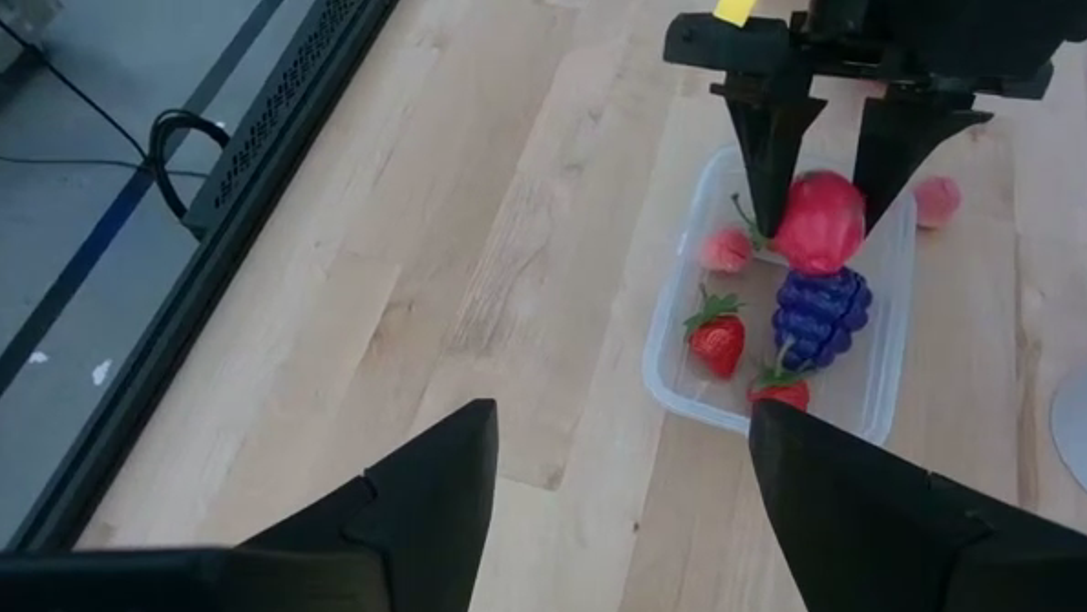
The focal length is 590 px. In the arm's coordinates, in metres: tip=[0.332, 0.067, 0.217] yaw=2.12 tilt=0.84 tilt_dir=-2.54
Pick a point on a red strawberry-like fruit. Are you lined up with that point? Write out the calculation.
Red strawberry-like fruit: at (713, 327)
Where the gripper would land if lowered vertically: (619, 565)
Offset right in the image ≈ 0.056 m
Offset up in the image ≈ 0.120 m
Image right, in the arm's axes = (cos(yaw), sin(yaw)) = (cos(2.12), sin(2.12)) = (-0.522, 0.853)
Image up, in the arm's axes = (-sin(yaw), cos(yaw)) = (-0.853, -0.522)
Move = offset right × image right + offset up × image up = 0.056 × (-0.522, 0.853) + 0.120 × (-0.853, -0.522) = (-0.132, -0.015) m
Target = tip + move = (0.332, 0.067) + (-0.132, -0.015) = (0.200, 0.052) m
Distance to move = √((-0.132)² + (-0.015)²) = 0.133 m
Lined up (within 0.02 m)? 0.133 ≥ 0.02, so no
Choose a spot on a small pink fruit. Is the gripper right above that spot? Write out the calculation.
Small pink fruit: at (726, 251)
Where the gripper would land if lowered vertically: (619, 565)
Offset right in the image ≈ 0.069 m
Offset up in the image ≈ 0.174 m
Image right, in the arm's axes = (cos(yaw), sin(yaw)) = (cos(2.12), sin(2.12)) = (-0.522, 0.853)
Image up, in the arm's axes = (-sin(yaw), cos(yaw)) = (-0.853, -0.522)
Move = offset right × image right + offset up × image up = 0.069 × (-0.522, 0.853) + 0.174 × (-0.853, -0.522) = (-0.184, -0.032) m
Target = tip + move = (0.332, 0.067) + (-0.184, -0.032) = (0.148, 0.035) m
Distance to move = √((-0.184)² + (-0.032)²) = 0.187 m
Lined up (within 0.02 m)? 0.187 ≥ 0.02, so no
